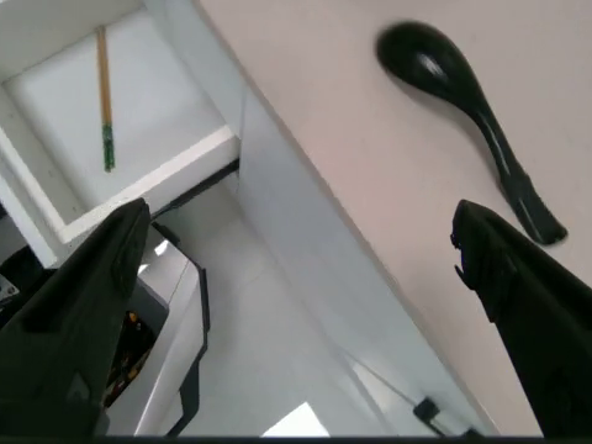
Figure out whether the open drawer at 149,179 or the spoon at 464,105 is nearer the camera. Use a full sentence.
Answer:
Comparing the spoon at 464,105 with the open drawer at 149,179, the nearer to the camera is the spoon.
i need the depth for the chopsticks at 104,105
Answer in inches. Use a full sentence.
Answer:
In camera coordinates, the chopsticks at 104,105 have a depth of 24.2 inches.
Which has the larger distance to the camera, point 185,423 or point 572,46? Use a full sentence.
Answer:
When point 185,423 and point 572,46 are compared by camera distance, the farther is point 185,423.
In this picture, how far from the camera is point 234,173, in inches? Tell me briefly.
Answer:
From the lens, point 234,173 is about 29.0 inches away.
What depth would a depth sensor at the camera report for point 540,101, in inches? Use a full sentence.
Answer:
From where the picture was taken, point 540,101 is about 10.7 inches away.
